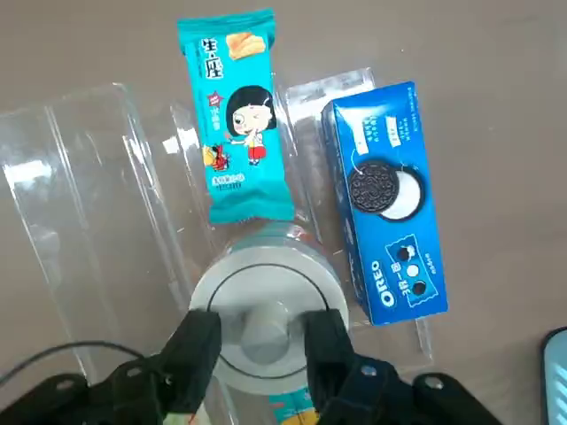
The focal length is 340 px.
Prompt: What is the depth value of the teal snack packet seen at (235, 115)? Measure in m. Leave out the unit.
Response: 0.197

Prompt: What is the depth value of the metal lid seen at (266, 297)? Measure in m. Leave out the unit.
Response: 0.160

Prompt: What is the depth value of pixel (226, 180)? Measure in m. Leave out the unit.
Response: 0.203

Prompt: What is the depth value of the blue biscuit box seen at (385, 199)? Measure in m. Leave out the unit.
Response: 0.249

